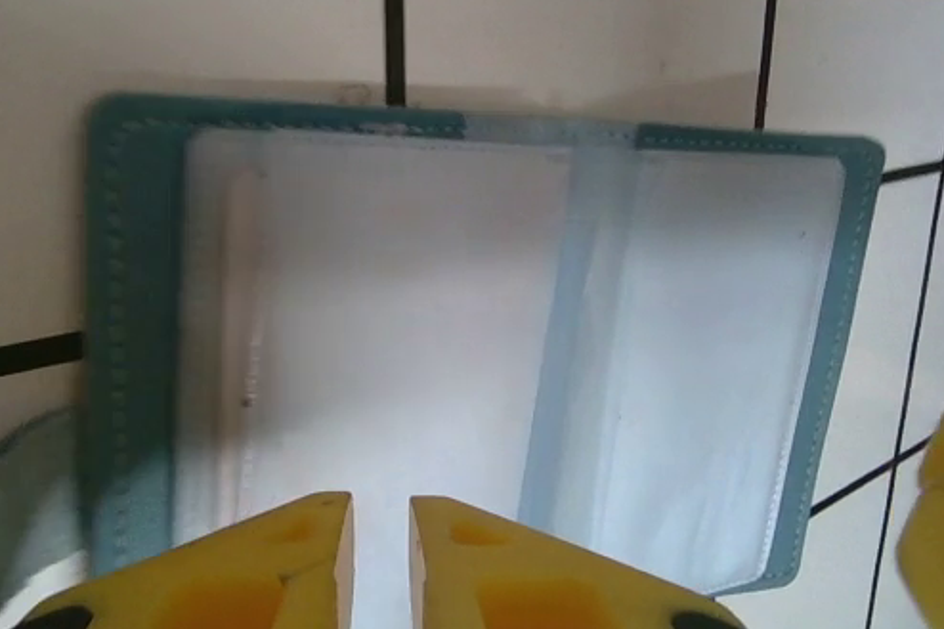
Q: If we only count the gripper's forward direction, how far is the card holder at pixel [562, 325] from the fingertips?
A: Approximately 5.1 cm
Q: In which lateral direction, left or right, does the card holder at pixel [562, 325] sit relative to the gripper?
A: Right
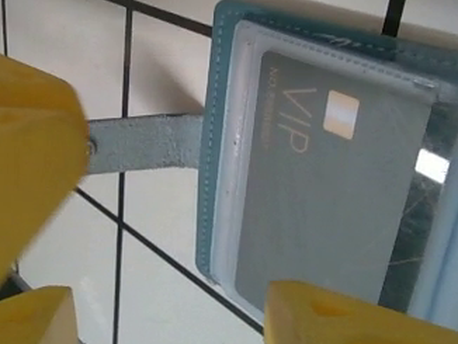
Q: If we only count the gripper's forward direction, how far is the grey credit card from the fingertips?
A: Approximately 5.7 cm
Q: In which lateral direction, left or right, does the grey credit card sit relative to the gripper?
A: Right
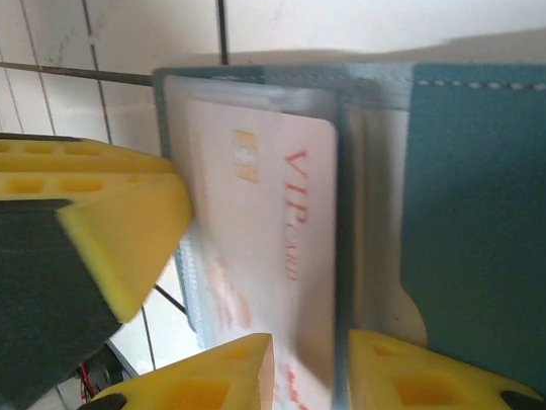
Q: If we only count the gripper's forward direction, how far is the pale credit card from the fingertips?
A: Approximately 1.4 cm
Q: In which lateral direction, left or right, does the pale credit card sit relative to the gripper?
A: Left
